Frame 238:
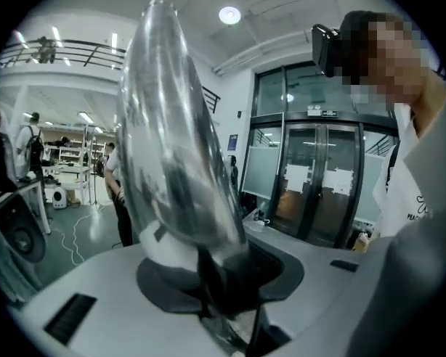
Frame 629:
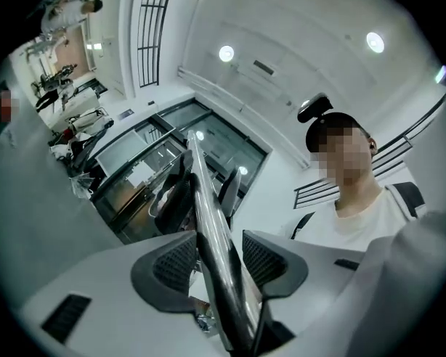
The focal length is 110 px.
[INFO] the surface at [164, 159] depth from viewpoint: 2.47 m.
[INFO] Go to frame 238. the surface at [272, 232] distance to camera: 2.21 m.
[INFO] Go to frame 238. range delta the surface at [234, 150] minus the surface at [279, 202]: 0.52 m.
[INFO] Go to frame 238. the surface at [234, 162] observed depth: 2.64 m.
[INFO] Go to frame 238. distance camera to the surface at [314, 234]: 1.80 m.
